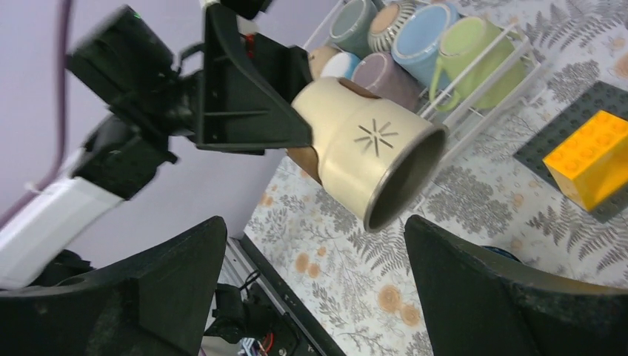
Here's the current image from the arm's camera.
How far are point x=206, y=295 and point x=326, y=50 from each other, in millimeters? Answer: 606
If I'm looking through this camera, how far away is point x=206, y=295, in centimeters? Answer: 12.1
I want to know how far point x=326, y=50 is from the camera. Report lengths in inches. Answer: 25.2
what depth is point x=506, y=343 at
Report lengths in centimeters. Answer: 6.9
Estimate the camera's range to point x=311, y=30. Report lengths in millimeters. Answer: 833
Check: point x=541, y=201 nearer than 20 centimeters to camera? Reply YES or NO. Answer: NO.
